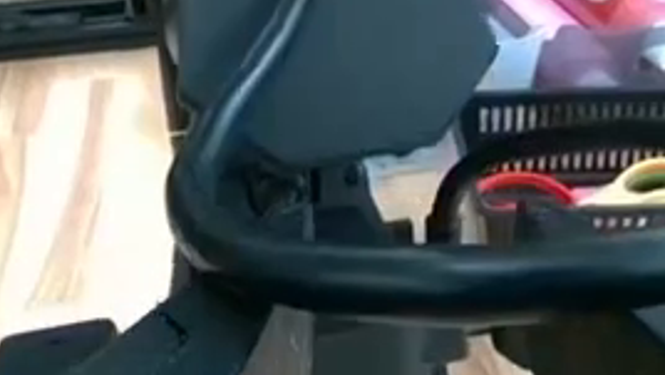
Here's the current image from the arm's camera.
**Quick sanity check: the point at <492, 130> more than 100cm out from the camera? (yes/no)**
no

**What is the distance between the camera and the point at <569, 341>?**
9.5cm

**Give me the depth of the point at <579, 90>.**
45.4cm

